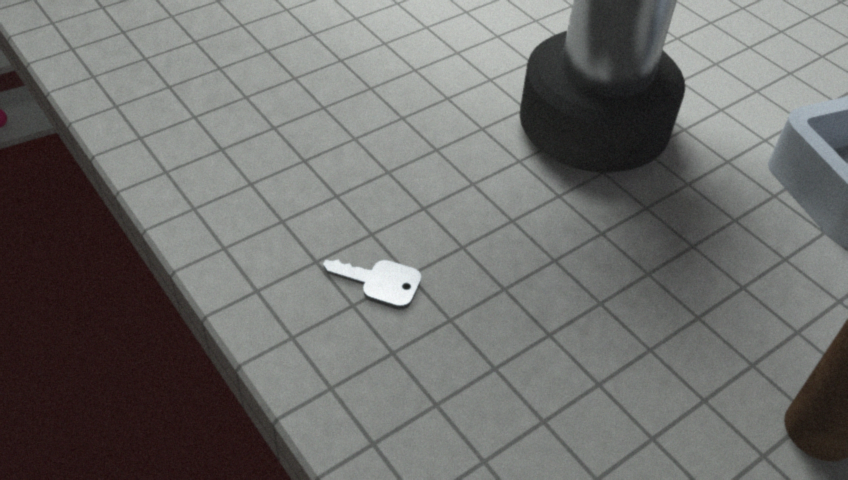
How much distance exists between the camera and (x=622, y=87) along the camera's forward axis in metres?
0.38

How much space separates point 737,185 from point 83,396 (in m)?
1.17

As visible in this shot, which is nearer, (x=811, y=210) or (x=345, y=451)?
(x=345, y=451)

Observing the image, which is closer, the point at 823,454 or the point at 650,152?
the point at 823,454

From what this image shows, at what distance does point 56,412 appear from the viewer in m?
1.30

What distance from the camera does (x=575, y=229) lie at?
37.6 centimetres

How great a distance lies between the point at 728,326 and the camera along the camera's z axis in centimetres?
34.5

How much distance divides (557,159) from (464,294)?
8.9 centimetres

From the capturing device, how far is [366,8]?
1.583 feet

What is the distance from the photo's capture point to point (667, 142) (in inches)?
15.95

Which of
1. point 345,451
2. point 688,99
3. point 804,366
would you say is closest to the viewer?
point 345,451

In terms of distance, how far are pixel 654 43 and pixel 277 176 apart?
172 millimetres

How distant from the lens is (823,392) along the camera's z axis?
0.29 meters

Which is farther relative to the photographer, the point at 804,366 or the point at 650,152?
the point at 650,152

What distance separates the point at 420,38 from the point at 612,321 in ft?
0.66

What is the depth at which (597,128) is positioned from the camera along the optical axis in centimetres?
37.8

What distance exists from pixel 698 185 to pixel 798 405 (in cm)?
12.6

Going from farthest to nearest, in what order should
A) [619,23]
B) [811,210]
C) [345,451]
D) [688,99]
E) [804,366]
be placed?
[688,99] > [811,210] > [619,23] > [804,366] > [345,451]

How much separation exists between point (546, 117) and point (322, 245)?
4.54 inches

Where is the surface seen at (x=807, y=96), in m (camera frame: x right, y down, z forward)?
(0.196, -0.073, 0.447)

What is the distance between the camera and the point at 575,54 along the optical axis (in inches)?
14.92

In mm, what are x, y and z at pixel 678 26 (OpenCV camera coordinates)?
(141, -118, 484)

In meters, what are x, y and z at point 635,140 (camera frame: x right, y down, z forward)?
(0.093, -0.044, 0.384)
